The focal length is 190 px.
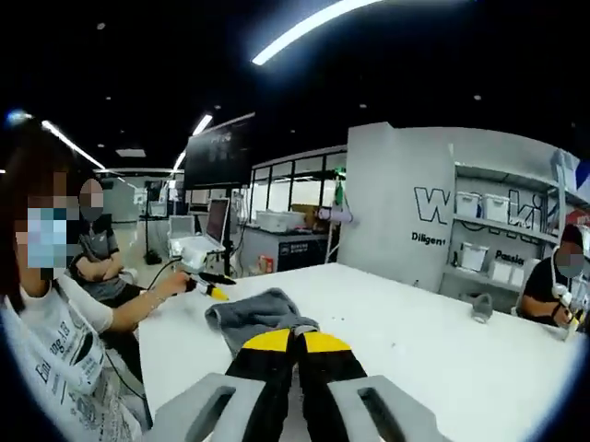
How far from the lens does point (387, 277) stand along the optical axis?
8.365ft

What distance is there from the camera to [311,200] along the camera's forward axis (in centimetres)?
438.5

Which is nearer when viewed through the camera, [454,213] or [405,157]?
[454,213]

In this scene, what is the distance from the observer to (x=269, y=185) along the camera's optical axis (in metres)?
5.54

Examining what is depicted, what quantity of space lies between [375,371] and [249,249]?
275.7 centimetres

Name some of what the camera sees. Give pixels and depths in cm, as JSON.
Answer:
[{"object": "towel", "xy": [253, 311], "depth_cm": 54.8}, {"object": "table", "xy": [406, 341], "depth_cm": 46.3}]

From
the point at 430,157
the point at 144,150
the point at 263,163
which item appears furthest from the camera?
the point at 263,163

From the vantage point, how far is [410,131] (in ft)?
7.13

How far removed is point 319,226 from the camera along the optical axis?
9.990ft

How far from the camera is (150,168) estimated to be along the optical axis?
5412 millimetres

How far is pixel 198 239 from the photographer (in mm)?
1022

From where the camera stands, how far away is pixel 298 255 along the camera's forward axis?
8.883ft

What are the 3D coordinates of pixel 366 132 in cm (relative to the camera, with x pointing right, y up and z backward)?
(110.5, 165.9, -259.2)

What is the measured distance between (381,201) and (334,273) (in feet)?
6.38

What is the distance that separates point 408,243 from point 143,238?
4.42 metres

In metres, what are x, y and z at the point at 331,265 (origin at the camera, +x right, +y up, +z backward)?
(0.235, -0.189, -1.274)

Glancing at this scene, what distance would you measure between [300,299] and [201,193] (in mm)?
7055

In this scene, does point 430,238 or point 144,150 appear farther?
point 144,150
